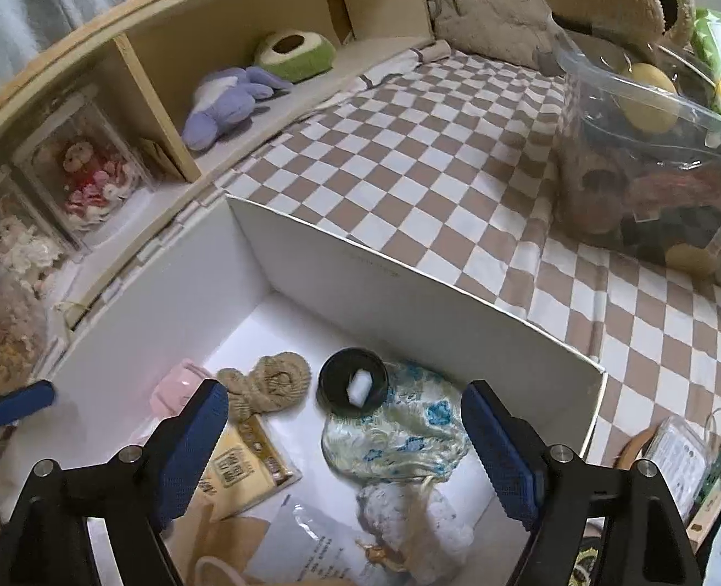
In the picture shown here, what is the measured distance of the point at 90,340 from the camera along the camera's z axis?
17.3 cm

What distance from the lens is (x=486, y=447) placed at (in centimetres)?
9.0

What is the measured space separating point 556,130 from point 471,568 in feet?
1.775

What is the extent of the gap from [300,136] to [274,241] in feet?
1.069

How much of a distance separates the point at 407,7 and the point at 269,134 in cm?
55.7

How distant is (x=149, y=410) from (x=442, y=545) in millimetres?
249

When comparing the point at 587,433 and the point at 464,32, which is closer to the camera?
the point at 587,433

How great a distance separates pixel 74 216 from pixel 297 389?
451mm

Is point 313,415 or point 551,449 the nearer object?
point 551,449

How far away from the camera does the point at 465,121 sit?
0.451 m

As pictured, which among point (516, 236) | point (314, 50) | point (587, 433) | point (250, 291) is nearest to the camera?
point (587, 433)

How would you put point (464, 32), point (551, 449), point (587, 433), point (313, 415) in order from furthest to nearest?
point (464, 32) → point (313, 415) → point (587, 433) → point (551, 449)

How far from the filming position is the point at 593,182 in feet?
0.861

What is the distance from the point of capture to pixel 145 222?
0.398m

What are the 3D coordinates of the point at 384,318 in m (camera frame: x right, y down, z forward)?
(0.015, 0.016, 0.213)

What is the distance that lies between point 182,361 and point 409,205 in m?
0.281

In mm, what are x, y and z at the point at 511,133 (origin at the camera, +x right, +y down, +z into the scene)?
(223, -232, 422)

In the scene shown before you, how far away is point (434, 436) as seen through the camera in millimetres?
184

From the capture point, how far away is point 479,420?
9.7cm

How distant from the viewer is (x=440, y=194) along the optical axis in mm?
372

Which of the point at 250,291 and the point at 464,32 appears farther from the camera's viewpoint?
the point at 464,32

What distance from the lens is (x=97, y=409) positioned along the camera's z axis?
190 mm

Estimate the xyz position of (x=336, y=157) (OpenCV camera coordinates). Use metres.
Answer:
(-0.032, -0.185, 0.437)
